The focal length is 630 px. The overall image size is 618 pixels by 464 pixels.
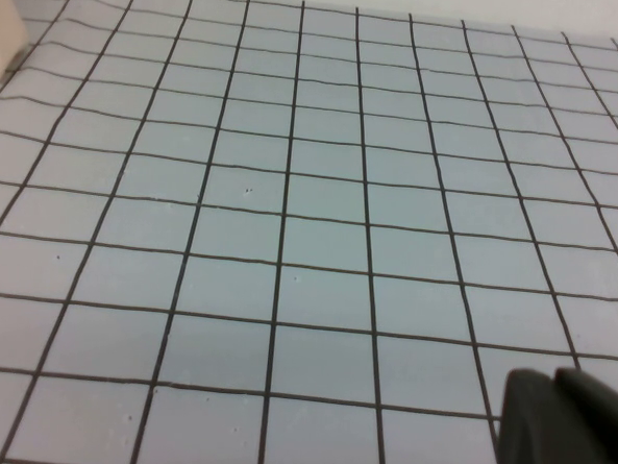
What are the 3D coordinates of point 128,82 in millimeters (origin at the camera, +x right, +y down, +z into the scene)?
(-151, -124, 531)

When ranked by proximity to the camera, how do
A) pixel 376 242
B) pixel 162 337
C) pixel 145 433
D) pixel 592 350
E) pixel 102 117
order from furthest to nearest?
pixel 102 117
pixel 376 242
pixel 592 350
pixel 162 337
pixel 145 433

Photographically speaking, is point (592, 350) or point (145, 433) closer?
point (145, 433)

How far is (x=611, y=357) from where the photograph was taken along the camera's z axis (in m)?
0.387

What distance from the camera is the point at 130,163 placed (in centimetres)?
45.5

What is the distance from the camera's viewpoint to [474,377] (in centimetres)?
36.0

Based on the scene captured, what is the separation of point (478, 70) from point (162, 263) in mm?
394

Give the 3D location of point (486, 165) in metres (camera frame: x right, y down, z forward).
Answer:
(0.142, -0.054, 0.515)

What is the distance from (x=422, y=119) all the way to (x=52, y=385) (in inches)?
14.50

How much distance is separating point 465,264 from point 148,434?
0.231 metres

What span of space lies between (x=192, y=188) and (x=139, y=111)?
4.06 inches

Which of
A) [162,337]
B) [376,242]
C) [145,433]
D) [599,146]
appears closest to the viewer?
[145,433]

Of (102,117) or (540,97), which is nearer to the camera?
(102,117)

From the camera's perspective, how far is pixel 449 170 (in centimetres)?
50.2

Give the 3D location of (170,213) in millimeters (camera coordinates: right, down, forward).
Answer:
(-93, -13, 422)

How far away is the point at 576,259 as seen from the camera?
44.7 centimetres

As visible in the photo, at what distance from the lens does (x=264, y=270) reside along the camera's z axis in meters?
0.396

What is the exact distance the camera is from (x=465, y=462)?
32.2 cm

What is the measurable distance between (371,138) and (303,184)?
89mm

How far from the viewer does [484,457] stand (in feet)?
1.070

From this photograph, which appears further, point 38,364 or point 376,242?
point 376,242

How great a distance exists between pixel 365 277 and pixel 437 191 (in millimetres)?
115

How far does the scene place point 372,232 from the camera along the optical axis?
1.430 feet
